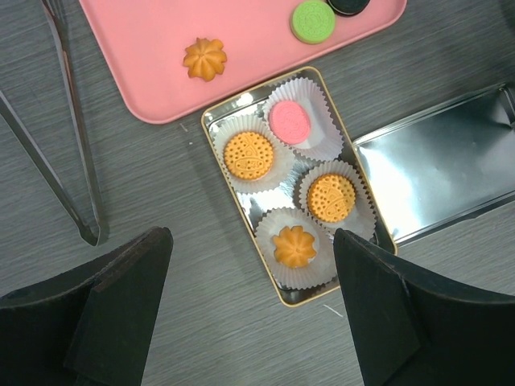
Along the approach axis only, how far from the fingertips to the pink tray at column 143, row 35 in cm? No need to be exact.
Answer: Around 25cm.
Sideways, where's the pink tray at column 143, row 35 compared to the fingertips in cm? No need to be exact.
Answer: Left 11cm.
